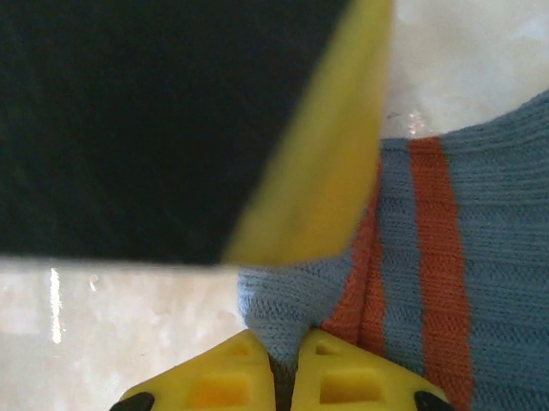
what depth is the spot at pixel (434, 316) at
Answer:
approx. 3.5 inches
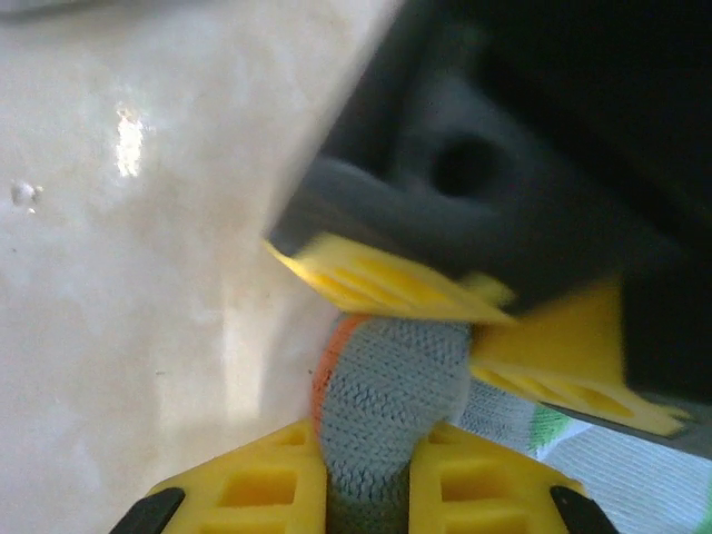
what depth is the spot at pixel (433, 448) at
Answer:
approx. 2.9 inches
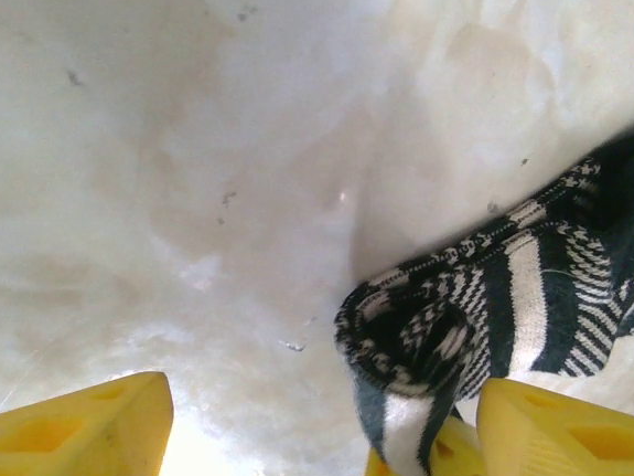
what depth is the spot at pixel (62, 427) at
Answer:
approx. 2.8 inches
